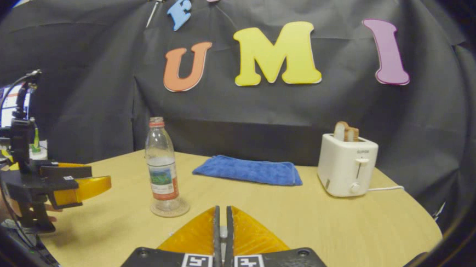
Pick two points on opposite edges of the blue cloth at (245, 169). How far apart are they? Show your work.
True size ~ 35.2 cm
Edge pixels: (200, 165), (299, 175)
Apparent size = sqrt((299 - 200)**2 + (175 - 165)**2) = 100 px
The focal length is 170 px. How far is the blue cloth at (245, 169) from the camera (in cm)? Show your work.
Distance from the camera = focal length * true size / apparent size = 170 * 35.2 / 100 = 59.8 cm
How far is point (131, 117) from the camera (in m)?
1.028
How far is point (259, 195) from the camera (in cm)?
43.6
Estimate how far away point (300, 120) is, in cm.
60.5
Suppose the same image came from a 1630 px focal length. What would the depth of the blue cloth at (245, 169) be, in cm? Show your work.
Distance from the camera = focal length * true size / apparent size = 1630 * 35.2 / 100 = 573.8 cm
